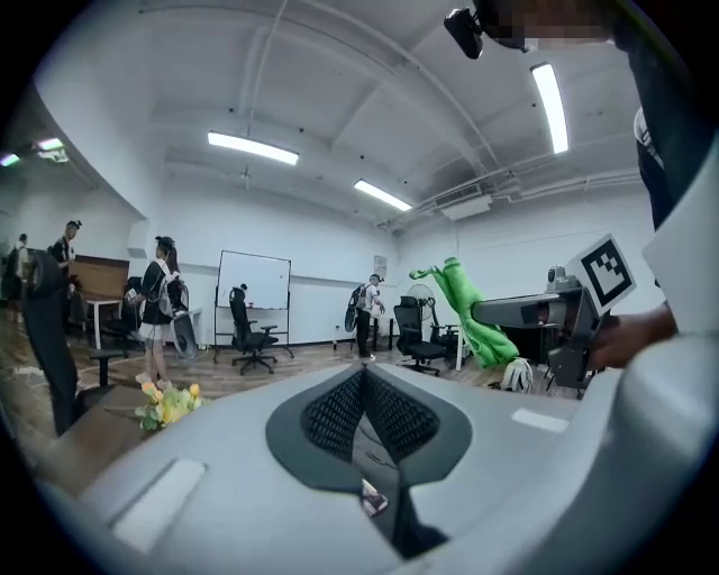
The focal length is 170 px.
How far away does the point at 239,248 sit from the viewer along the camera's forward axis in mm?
2599

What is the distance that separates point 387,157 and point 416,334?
9.364 feet

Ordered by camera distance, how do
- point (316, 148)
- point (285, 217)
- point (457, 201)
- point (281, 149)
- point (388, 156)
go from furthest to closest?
point (285, 217), point (457, 201), point (388, 156), point (316, 148), point (281, 149)

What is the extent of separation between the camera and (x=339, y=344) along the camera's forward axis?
356.4 centimetres

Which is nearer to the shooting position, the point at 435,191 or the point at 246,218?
the point at 246,218

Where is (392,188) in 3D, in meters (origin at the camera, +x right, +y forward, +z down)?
(0.613, 3.043, -1.856)

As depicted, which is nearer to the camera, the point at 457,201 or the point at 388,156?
the point at 388,156

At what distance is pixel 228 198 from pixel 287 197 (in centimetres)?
113.2

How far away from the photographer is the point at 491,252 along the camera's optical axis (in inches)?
108.38

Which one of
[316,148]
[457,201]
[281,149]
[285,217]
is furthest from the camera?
[285,217]

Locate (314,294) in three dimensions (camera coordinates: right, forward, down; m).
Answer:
(-0.970, 3.372, 0.257)

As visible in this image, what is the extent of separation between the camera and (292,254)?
3.136m

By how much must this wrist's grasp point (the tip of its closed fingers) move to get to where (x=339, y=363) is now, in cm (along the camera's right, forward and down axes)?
(-35.8, 246.1, 126.6)

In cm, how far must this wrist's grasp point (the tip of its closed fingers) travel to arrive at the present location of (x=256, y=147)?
246.5

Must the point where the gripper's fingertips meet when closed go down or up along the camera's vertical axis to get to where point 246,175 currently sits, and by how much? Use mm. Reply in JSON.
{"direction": "up", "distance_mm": 1707}

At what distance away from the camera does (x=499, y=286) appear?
8.563 feet

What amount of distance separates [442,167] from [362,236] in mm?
2301

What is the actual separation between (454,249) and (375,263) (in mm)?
1900

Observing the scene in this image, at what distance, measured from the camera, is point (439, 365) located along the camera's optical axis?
2.380m

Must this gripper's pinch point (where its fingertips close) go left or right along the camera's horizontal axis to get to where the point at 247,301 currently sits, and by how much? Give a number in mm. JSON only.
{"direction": "left", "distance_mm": 1847}

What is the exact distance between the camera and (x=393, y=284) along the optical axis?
460.8cm

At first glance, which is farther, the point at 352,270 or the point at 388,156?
the point at 352,270

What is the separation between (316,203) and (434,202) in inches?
96.09

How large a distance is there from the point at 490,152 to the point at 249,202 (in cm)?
417.0

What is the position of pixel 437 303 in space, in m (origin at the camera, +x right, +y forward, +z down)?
(1.728, 3.625, 0.491)

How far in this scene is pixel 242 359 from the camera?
6.532 ft

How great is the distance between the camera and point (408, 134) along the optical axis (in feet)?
6.378
